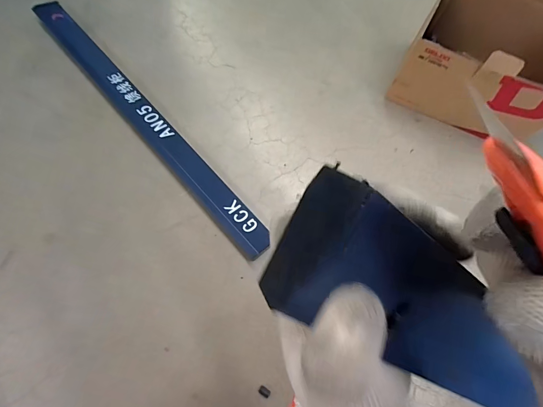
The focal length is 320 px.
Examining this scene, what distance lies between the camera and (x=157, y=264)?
61.9 cm

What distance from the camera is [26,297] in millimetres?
586

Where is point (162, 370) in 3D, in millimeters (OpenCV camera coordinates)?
(-201, 306, 564)

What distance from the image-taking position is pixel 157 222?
2.084 ft

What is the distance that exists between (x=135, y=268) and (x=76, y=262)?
0.119 m

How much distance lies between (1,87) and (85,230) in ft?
1.488

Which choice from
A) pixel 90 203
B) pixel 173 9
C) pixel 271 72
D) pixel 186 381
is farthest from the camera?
pixel 173 9

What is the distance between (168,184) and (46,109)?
330mm

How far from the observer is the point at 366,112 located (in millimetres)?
725

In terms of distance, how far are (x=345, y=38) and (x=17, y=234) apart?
0.826m

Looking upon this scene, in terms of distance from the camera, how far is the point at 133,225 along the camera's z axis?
0.635 meters

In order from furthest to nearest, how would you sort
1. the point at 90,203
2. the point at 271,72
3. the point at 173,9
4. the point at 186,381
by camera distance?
the point at 173,9, the point at 271,72, the point at 90,203, the point at 186,381

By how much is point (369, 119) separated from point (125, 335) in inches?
25.97

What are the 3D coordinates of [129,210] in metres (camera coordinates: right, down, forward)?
(-0.292, 0.015, 0.643)

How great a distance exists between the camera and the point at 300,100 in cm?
73.4

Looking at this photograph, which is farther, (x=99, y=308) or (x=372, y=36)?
(x=372, y=36)

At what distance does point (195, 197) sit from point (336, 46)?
472 mm

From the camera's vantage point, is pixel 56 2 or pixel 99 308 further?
pixel 56 2

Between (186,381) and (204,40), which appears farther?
(204,40)

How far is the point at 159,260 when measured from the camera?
0.620 meters

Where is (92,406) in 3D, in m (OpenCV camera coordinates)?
(-0.316, 0.358, 0.533)

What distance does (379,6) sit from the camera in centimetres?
85.5

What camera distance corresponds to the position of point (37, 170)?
647 millimetres
